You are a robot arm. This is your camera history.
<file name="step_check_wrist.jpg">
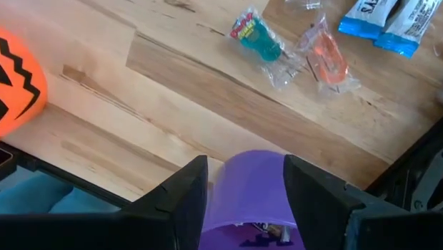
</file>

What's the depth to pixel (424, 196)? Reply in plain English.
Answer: The depth is 21.1 cm.
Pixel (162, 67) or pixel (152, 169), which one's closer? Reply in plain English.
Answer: Pixel (162, 67), I think.
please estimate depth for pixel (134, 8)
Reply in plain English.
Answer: Somewhere near 22.0 cm.
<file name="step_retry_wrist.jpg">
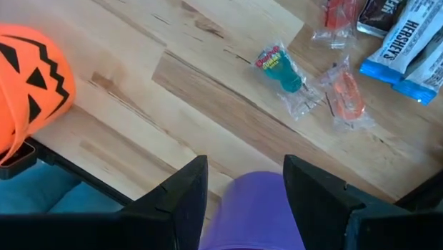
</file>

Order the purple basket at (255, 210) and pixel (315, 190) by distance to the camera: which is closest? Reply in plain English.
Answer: It's pixel (315, 190).
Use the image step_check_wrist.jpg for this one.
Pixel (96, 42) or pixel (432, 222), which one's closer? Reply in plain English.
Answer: Going with pixel (432, 222).
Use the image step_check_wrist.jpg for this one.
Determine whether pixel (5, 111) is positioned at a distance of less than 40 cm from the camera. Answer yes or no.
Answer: Yes
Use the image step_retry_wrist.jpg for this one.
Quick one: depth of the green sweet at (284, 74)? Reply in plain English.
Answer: About 21.7 cm.
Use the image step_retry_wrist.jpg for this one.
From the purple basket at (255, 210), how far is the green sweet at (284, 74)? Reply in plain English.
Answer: It's about 12.9 cm.
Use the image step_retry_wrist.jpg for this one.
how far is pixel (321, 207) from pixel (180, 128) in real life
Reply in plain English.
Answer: Close to 22.2 cm.
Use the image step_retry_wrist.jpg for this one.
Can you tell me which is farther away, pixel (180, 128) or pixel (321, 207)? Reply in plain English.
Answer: Pixel (180, 128) is farther.
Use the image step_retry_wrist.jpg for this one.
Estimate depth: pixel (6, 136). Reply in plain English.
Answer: Roughly 20.9 cm from the viewpoint.
